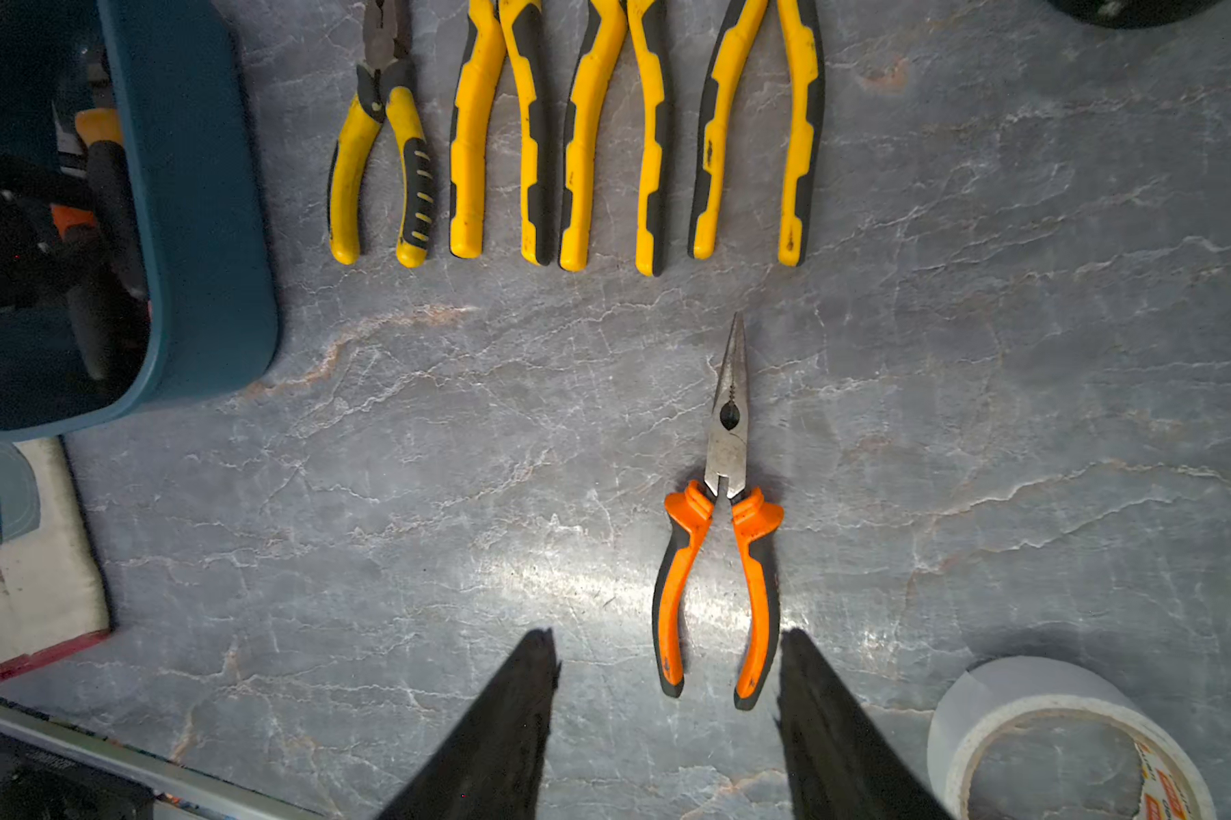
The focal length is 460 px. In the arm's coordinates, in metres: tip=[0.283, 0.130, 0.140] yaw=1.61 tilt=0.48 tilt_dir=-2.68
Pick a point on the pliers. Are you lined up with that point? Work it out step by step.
Pliers: pixel (690, 505)
Where the gripper would land: (716, 512)
Error right in the picture ≈ -0.011 m
Error up in the picture ≈ 0.003 m
Picture right, in the arm's axes = (cos(yaw), sin(yaw)) = (cos(1.61), sin(1.61)) = (-0.039, 0.999)
Picture up, in the arm's axes = (-sin(yaw), cos(yaw)) = (-0.999, -0.039)
Move = error right × picture right + error up × picture up = -0.011 × (-0.039, 0.999) + 0.003 × (-0.999, -0.039) = (-0.003, -0.011) m
New position = tip + move = (0.283, 0.130) + (-0.003, -0.011) = (0.280, 0.119) m
Distance to move = √((-0.003)² + (-0.011)²) = 0.011 m
Lined up (within 0.02 m)? 0.011 < 0.02, so yes
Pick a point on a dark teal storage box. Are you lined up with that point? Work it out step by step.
Dark teal storage box: pixel (166, 38)
Where the gripper would land: (716, 512)
Error right in the picture ≈ -0.270 m
Error up in the picture ≈ 0.212 m
Picture right, in the arm's axes = (cos(yaw), sin(yaw)) = (cos(1.61), sin(1.61)) = (-0.039, 0.999)
Picture up, in the arm's axes = (-sin(yaw), cos(yaw)) = (-0.999, -0.039)
Move = error right × picture right + error up × picture up = -0.270 × (-0.039, 0.999) + 0.212 × (-0.999, -0.039) = (-0.201, -0.278) m
New position = tip + move = (0.283, 0.130) + (-0.201, -0.278) = (0.082, -0.148) m
Distance to move = √((-0.201)² + (-0.278)²) = 0.343 m
Lined up (within 0.02 m)? 0.343 ≥ 0.02, so no
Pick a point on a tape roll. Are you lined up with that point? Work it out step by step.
Tape roll: pixel (1014, 690)
Where the gripper would land: (716, 512)
Error right in the picture ≈ 0.118 m
Error up in the picture ≈ -0.059 m
Picture right, in the arm's axes = (cos(yaw), sin(yaw)) = (cos(1.61), sin(1.61)) = (-0.039, 0.999)
Picture up, in the arm's axes = (-sin(yaw), cos(yaw)) = (-0.999, -0.039)
Move = error right × picture right + error up × picture up = 0.118 × (-0.039, 0.999) + (-0.059) × (-0.999, -0.039) = (0.054, 0.120) m
New position = tip + move = (0.283, 0.130) + (0.054, 0.120) = (0.337, 0.250) m
Distance to move = √(0.054² + 0.120²) = 0.132 m
Lined up (within 0.02 m)? 0.132 ≥ 0.02, so no
